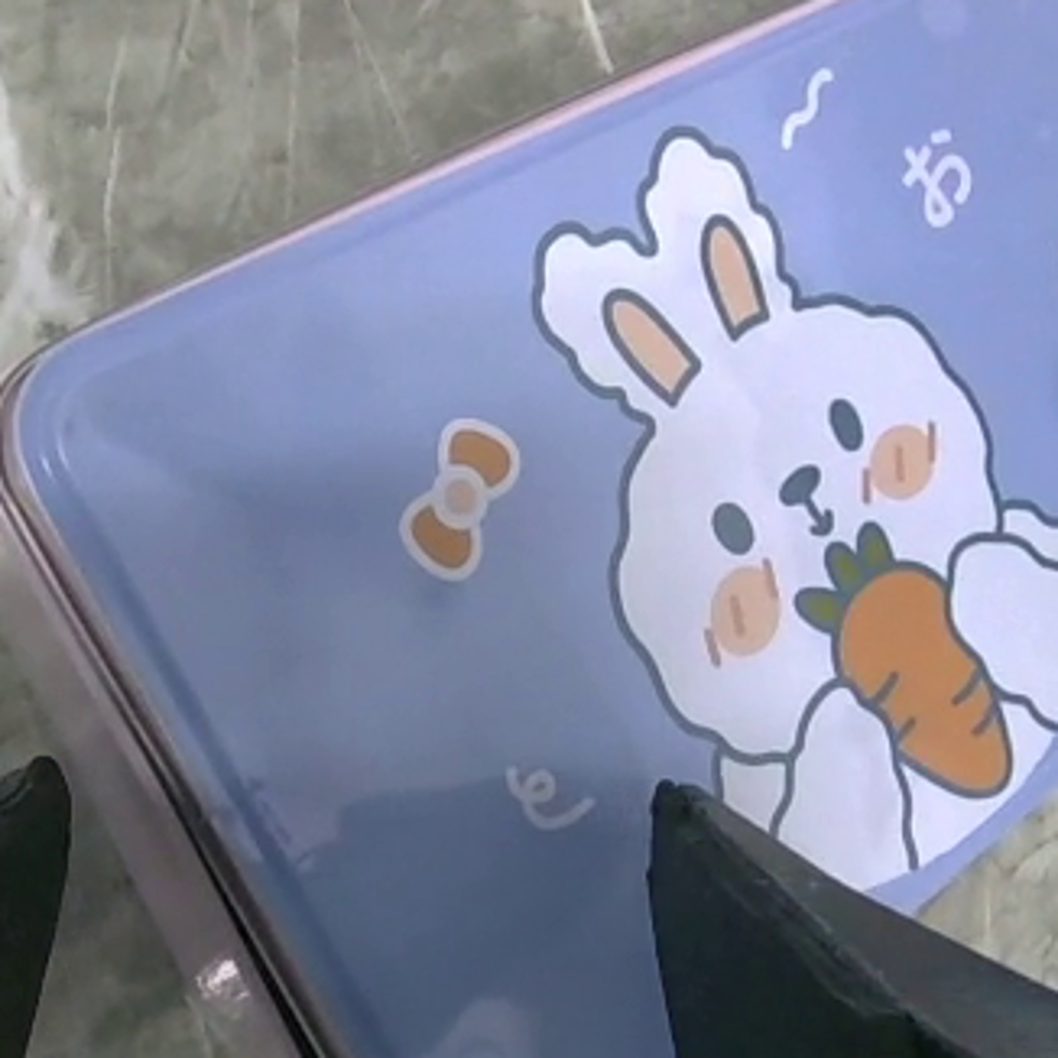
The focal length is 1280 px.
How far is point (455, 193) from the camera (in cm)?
14.8
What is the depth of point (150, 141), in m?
0.20
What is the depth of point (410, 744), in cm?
14.0
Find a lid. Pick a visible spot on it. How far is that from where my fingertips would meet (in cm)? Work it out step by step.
Where the fingertips would meet: pixel (354, 805), depth ≈ 14.9 cm
Lid: pixel (692, 436), depth ≈ 15.9 cm
Forward = object depth - fingertip depth = 15.9 - 14.9 = 1.0 cm
Right of the fingertips ≈ 4.2 cm
Down from the fingertips ≈ -4.5 cm
Total distance = √(forward² + right² + down²) = √(1.0² + 4.2² + (-4.5)²) = 6.2 cm
